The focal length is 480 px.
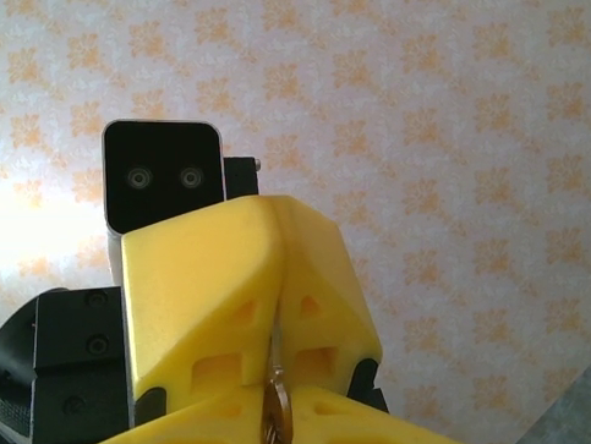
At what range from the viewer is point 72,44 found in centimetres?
67.9

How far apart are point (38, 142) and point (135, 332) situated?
0.72 m

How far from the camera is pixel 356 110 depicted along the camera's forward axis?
650 millimetres

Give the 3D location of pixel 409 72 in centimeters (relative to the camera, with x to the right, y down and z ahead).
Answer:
(15.1, -19.9, 64.3)

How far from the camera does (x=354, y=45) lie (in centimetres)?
64.6

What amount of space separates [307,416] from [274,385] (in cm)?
1.5

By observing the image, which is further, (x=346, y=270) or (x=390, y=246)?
(x=390, y=246)

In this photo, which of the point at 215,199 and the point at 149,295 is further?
the point at 215,199

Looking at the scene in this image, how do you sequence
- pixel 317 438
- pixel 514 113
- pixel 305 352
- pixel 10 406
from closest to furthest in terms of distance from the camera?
1. pixel 317 438
2. pixel 305 352
3. pixel 10 406
4. pixel 514 113

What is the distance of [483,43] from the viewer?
2.084 ft

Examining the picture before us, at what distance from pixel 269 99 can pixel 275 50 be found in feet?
0.22

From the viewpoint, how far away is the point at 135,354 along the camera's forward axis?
8.3 centimetres

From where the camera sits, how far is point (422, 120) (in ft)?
2.12

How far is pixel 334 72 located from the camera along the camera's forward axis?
64.9cm

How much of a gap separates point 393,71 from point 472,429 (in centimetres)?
49.9

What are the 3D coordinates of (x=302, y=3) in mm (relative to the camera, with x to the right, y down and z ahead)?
(10, -296, 648)

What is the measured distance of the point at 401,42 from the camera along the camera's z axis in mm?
642
